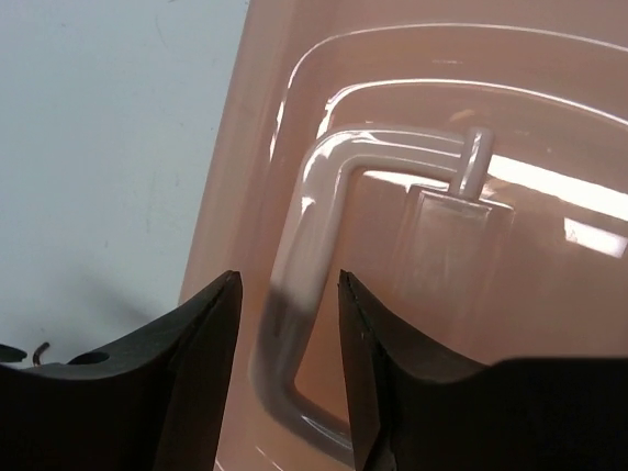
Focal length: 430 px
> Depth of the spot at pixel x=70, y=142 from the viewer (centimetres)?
49.6
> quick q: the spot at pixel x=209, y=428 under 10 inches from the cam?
yes
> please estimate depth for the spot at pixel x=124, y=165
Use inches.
18.2
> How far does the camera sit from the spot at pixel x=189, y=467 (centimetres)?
8.8
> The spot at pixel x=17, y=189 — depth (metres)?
0.536
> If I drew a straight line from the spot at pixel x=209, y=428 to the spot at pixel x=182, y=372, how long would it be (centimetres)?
3.1
